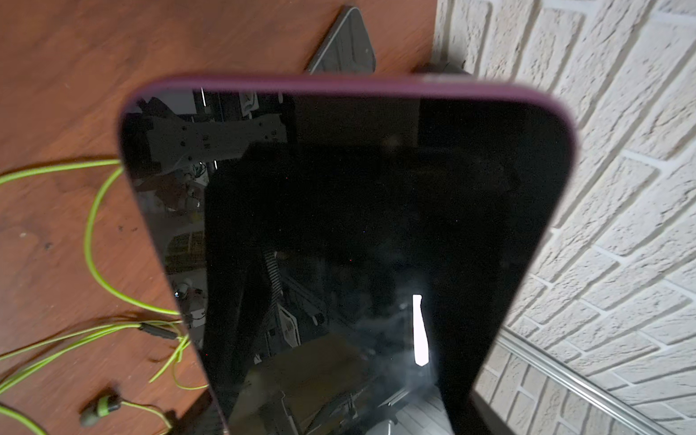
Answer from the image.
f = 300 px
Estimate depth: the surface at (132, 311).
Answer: The surface at (132, 311) sits about 21.1 cm away.
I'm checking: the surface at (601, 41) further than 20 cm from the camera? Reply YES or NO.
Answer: YES.
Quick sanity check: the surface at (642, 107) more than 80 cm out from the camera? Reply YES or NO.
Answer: NO.
